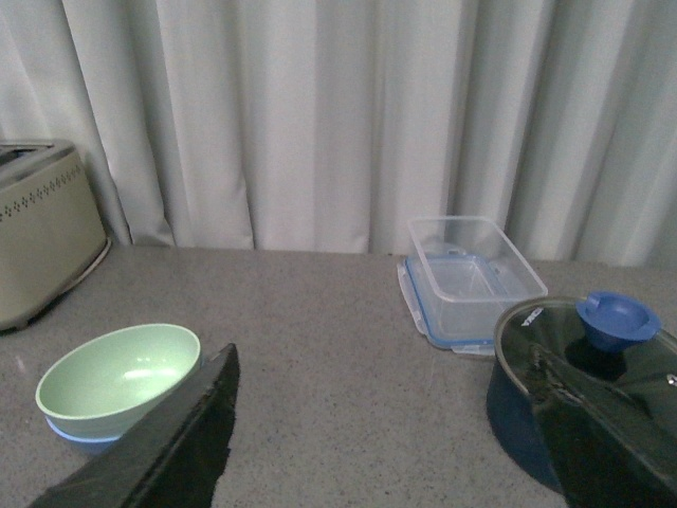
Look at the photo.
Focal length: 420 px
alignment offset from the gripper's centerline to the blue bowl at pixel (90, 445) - left: 202 millimeters / down: 218 millimeters
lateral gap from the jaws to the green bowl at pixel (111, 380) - left: 235 millimeters
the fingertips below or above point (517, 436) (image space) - above
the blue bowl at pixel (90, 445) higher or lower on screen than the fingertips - lower
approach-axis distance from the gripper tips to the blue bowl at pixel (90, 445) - 132 millimeters
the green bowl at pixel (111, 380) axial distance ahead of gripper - 223 millimeters
